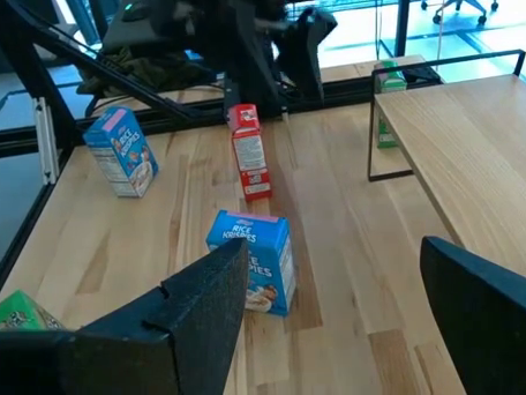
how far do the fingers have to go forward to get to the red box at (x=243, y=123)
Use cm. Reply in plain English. Depth-wise, along the approach, the red box at (x=243, y=123) lies in front of the fingers by 40.9 centimetres.
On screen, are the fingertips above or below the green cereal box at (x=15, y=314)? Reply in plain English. In the picture, the fingertips are above the green cereal box at (x=15, y=314).
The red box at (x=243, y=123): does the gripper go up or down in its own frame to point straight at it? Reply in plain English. For pointing at the red box at (x=243, y=123), the required vertical shift in the gripper's own frame is down.
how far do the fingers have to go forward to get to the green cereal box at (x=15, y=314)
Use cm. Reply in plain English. Depth-wise, along the approach, the green cereal box at (x=15, y=314) lies in front of the fingers by 16.0 centimetres.
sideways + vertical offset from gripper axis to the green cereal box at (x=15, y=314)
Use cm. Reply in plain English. To face the green cereal box at (x=15, y=314) head-on, the hand should translate 25.6 centimetres to the left and 15.5 centimetres down.
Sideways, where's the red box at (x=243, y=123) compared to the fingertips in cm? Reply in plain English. The left-right offset of the red box at (x=243, y=123) with respect to the end effector is 9.2 centimetres to the left.
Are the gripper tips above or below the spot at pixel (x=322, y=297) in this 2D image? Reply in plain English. In the 2D image, the gripper tips are above the spot at pixel (x=322, y=297).
